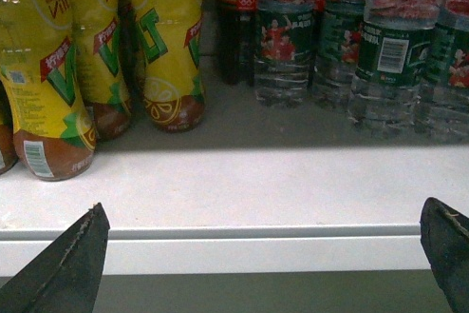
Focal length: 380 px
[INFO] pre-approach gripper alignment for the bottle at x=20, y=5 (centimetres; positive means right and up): -14.9, 1.8
